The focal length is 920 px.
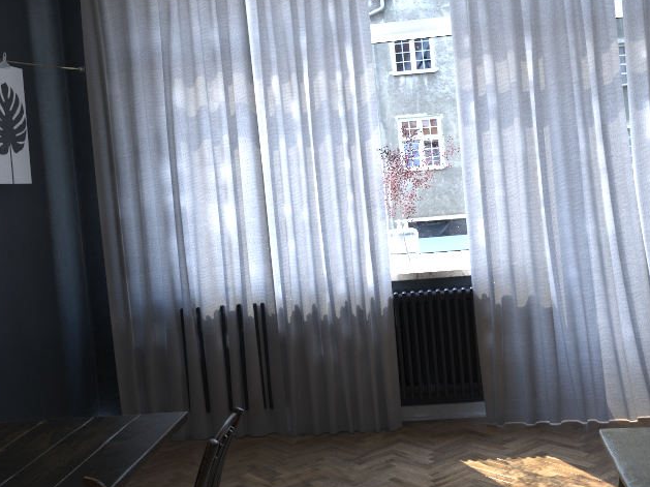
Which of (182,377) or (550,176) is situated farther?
(182,377)

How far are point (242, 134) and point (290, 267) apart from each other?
0.78 meters

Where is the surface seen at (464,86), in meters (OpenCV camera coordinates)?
(0.74, -0.84, 4.83)

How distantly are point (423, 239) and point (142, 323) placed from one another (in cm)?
167

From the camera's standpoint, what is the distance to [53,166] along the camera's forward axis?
16.6 ft

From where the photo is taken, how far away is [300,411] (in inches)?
202

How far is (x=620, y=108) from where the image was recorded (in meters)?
4.74

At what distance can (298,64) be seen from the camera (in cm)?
490

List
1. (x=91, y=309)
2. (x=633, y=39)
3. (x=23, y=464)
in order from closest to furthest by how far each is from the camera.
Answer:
(x=23, y=464) < (x=633, y=39) < (x=91, y=309)

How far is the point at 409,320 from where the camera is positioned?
5.15 metres

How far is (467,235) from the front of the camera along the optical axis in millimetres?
5303

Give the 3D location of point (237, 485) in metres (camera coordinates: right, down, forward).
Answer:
(-0.42, 1.15, 4.42)

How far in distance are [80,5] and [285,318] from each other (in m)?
2.16

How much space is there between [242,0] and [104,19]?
804 millimetres

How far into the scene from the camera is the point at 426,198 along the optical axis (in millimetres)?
5313

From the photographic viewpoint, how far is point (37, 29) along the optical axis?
4977 mm

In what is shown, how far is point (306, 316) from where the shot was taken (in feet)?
16.5

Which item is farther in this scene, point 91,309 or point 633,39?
point 91,309

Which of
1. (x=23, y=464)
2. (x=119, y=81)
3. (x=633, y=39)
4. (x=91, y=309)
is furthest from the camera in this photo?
(x=91, y=309)

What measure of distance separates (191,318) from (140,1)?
5.84 ft

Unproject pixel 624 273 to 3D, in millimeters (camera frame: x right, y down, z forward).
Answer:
(1559, 155, 4757)

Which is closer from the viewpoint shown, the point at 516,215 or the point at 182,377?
the point at 516,215

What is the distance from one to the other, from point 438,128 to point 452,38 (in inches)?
23.6
